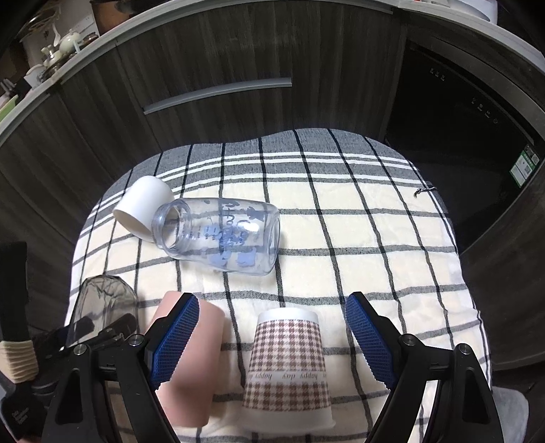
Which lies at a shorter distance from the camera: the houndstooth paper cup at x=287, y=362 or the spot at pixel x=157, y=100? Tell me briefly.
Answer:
The houndstooth paper cup at x=287, y=362 is nearer the lens.
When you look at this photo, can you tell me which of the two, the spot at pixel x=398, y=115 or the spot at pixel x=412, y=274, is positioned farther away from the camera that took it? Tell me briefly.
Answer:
The spot at pixel x=398, y=115 is further.
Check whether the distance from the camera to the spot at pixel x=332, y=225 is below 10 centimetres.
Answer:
No
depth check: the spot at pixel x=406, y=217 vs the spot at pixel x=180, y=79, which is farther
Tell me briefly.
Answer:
The spot at pixel x=180, y=79, I'd say.
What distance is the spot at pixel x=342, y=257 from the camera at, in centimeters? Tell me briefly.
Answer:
Close to 22.0 centimetres.
